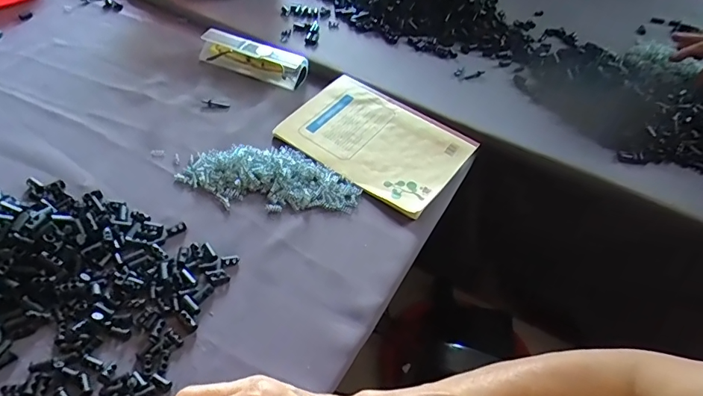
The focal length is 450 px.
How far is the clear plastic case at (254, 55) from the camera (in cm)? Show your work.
Edges: (200, 39), (307, 73)
True size ≈ 15.7 cm
Size in pixels = √((307 − 200)² + (73 − 39)²) = 112 px
Distance = focal length × true size ÷ size in pixels = 450 × 15.7 ÷ 112 = 63.1 cm
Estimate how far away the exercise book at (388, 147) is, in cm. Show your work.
Edges: (307, 101), (447, 184)
True size ≈ 19.6 cm
Size in pixels = √((447 − 307)² + (184 − 101)²) = 163 px
Distance = focal length × true size ÷ size in pixels = 450 × 19.6 ÷ 163 = 54.1 cm
